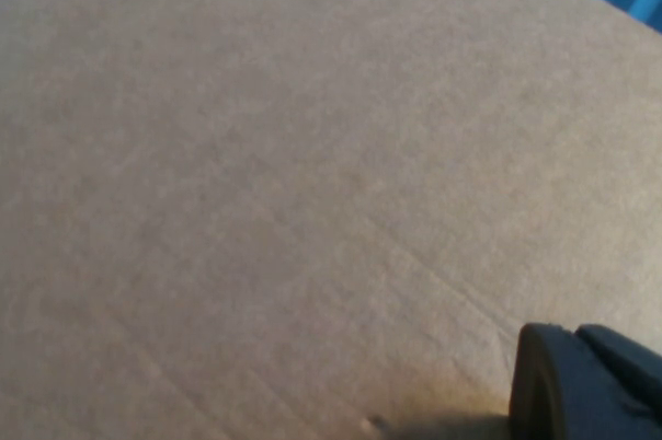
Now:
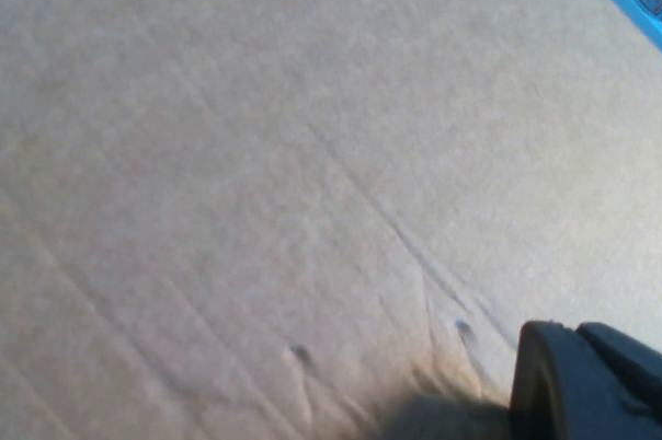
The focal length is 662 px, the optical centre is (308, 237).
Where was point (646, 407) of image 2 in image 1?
on the gripper
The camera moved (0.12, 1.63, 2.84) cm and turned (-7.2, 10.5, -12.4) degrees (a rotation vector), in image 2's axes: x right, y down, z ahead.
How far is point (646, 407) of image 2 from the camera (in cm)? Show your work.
Same point in image 1: it moves with the camera, so can't triangulate
Depth by eye ≈ 8.7 cm
